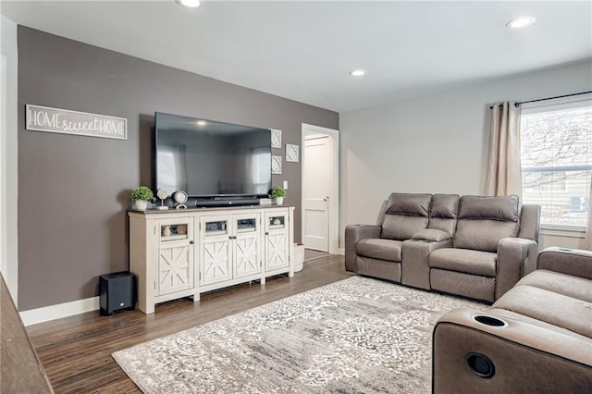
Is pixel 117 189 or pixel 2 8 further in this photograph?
pixel 117 189

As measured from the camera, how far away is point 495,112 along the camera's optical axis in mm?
4094

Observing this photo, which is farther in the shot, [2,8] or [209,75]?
[209,75]

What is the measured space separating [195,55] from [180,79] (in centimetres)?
49

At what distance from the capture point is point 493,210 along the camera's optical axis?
12.3 ft

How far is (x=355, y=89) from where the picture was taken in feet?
14.6

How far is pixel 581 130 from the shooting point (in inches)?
142

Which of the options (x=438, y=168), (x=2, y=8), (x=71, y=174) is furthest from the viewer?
(x=438, y=168)

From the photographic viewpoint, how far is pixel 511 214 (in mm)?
3629

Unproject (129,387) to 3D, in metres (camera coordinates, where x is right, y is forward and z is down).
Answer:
(-0.93, 1.87, 1.06)

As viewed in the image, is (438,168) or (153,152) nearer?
(153,152)

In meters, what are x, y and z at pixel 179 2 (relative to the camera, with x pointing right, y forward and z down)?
(-0.83, 2.38, -1.39)

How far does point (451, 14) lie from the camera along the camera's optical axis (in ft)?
8.38

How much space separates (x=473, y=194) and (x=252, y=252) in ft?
9.67

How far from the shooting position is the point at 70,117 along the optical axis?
2965 millimetres

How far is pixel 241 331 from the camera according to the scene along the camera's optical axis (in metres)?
2.58

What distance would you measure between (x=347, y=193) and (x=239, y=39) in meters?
3.33

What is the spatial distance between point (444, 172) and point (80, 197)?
433cm

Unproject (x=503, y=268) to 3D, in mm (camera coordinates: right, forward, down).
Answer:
(1910, 3074, 659)

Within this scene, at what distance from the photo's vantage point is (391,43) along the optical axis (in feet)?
9.98

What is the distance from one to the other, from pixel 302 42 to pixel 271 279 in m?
2.73

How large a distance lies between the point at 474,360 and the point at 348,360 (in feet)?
4.05

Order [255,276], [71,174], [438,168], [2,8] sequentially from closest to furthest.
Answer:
[2,8], [71,174], [255,276], [438,168]
